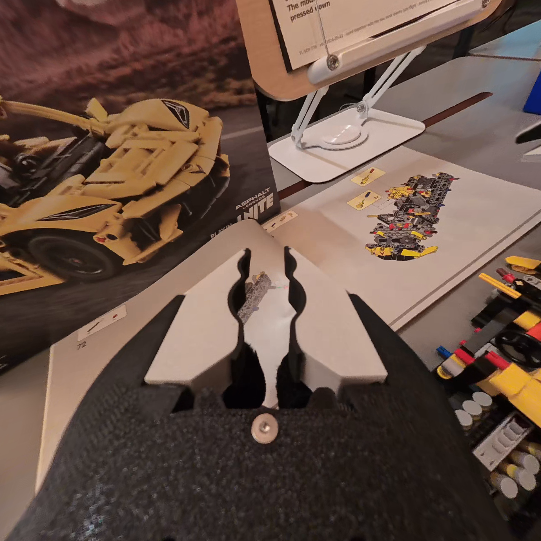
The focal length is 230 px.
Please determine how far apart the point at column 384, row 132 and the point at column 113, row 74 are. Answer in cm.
About 38.0 centimeters, straight-line.
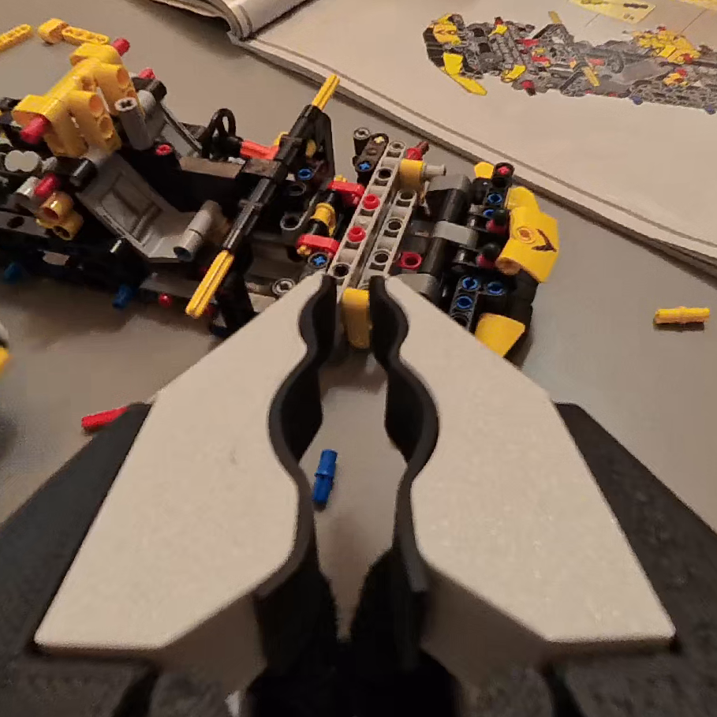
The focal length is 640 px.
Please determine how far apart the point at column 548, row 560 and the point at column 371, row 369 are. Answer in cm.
About 14.2 centimeters, straight-line.
